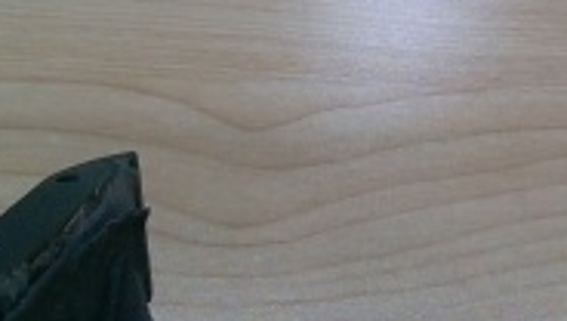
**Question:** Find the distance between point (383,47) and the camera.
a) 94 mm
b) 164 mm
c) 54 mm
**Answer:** b

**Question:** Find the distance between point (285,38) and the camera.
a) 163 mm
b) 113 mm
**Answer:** a

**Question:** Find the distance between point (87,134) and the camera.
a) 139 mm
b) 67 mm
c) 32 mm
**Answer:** a

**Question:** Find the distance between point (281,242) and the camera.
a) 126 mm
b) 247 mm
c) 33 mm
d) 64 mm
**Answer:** a

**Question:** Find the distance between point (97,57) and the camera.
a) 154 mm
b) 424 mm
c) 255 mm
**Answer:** a

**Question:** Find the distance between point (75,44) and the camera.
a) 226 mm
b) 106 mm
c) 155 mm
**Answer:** c

